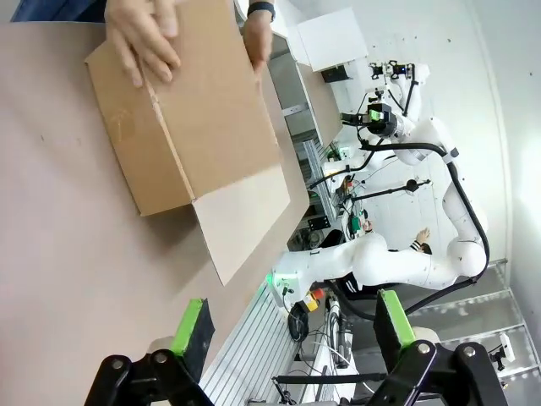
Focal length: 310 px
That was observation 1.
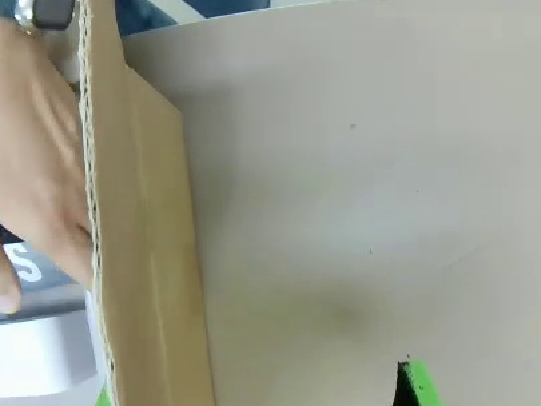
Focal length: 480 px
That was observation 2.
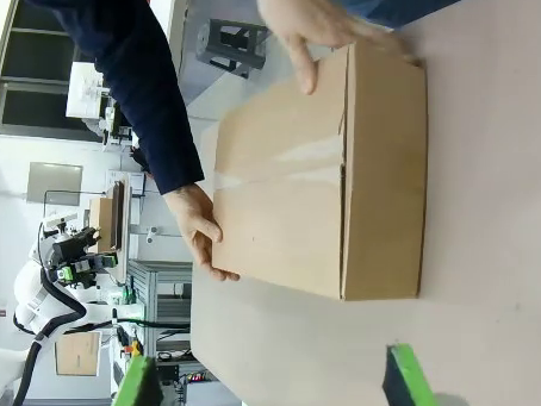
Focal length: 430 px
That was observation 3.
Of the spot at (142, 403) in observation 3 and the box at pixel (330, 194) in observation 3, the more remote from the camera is the box at pixel (330, 194) in observation 3.
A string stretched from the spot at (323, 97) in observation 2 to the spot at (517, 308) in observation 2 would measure 19.9 centimetres.
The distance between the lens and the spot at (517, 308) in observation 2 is 30.4 centimetres.
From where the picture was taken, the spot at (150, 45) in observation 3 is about 59.2 centimetres away.
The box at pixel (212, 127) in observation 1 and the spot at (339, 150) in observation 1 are 229.6 centimetres apart.
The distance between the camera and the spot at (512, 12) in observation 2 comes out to 31.6 centimetres.
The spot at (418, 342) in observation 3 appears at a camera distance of 41.6 centimetres.
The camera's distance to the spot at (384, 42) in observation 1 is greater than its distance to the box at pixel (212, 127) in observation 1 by 228.9 centimetres.
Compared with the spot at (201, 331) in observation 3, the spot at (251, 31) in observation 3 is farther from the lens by 176.5 centimetres.
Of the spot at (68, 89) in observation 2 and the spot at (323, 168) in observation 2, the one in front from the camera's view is the spot at (68, 89) in observation 2.
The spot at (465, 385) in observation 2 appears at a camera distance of 30.4 centimetres.
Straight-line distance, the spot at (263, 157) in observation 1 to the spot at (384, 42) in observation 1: 302.1 centimetres.
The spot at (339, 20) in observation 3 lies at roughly 41.9 centimetres from the camera.
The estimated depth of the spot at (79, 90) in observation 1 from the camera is 33.8 centimetres.
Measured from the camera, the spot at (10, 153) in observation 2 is 20.0 centimetres away.
